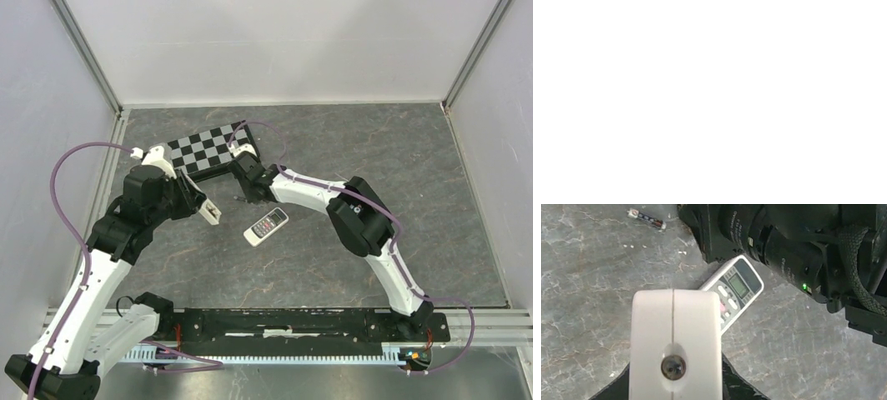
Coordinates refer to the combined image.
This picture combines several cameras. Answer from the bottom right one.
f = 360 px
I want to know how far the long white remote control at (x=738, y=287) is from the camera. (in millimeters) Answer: It's roughly 412 mm from the lens.
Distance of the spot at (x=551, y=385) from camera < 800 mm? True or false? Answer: True
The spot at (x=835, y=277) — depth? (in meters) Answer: Approximately 0.230 m.
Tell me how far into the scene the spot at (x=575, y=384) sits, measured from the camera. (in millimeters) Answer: I'd say 334 mm.
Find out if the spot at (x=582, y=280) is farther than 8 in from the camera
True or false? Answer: True
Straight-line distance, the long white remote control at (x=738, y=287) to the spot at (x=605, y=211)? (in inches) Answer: The distance is about 6.5 in.
